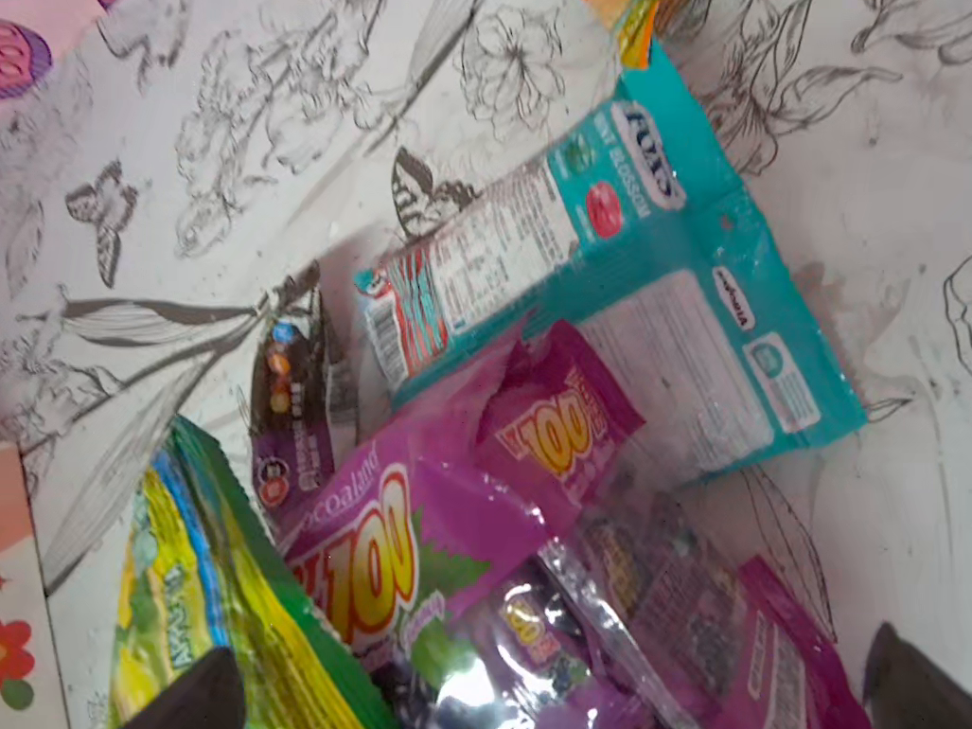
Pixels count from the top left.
Input: If the teal packet at 644,276 and the brown bar wrapper swapped places, would the teal packet at 644,276 end up farther right in the picture?
Output: no
Input: Where would you grab the brown bar wrapper, its right or left side, to pull it in toward the middle of the image?
Output: right
